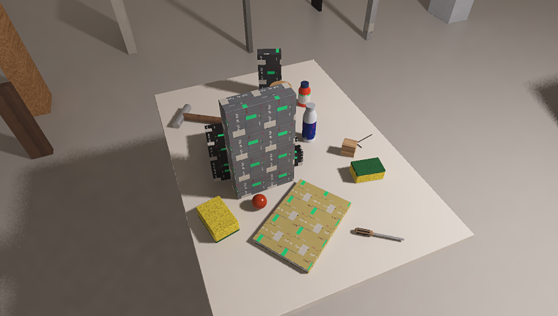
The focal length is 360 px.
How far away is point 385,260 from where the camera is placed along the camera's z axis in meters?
0.889

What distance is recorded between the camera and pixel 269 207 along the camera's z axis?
100.7 centimetres

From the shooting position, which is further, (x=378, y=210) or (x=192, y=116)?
(x=192, y=116)

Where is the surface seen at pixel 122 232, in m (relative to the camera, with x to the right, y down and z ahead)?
(-0.823, 0.390, 1.881)

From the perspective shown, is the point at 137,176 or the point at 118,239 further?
the point at 137,176

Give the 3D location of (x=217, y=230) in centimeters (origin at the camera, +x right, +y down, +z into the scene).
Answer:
(-15.7, 18.4, 91.1)

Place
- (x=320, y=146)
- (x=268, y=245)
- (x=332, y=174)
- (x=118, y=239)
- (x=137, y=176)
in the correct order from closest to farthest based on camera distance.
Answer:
(x=268, y=245), (x=332, y=174), (x=320, y=146), (x=118, y=239), (x=137, y=176)

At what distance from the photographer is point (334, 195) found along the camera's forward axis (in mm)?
1013

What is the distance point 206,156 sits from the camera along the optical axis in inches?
45.43

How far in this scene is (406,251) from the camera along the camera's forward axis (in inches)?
35.67

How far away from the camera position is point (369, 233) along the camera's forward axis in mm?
929

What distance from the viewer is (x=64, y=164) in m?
2.233

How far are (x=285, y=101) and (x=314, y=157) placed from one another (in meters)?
0.334

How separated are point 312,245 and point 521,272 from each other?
1.374 meters

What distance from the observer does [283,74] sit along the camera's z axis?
1493mm

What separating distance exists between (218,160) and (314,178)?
0.969 feet

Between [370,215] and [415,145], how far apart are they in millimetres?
1500
